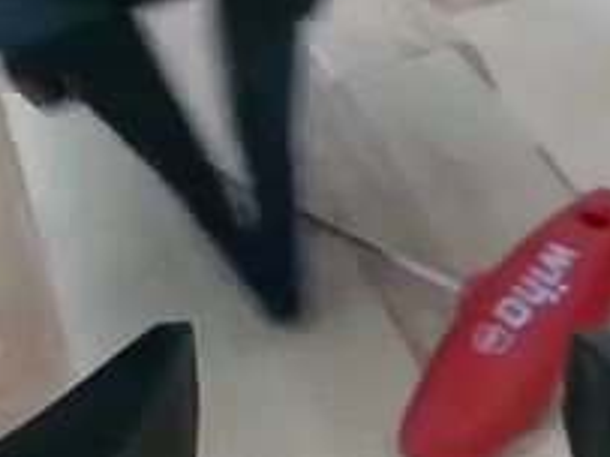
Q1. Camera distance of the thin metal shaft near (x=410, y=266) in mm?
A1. 225 millimetres.

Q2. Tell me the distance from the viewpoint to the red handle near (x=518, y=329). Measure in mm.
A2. 194 millimetres.

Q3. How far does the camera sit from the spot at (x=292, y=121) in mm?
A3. 200 millimetres.

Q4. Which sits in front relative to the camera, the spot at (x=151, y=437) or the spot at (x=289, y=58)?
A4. The spot at (x=151, y=437).

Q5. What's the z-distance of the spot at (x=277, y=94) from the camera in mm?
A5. 197 millimetres.

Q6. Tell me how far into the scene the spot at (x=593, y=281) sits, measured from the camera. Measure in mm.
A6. 201 millimetres.

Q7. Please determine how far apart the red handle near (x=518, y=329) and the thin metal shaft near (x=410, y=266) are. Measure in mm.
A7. 38 millimetres.

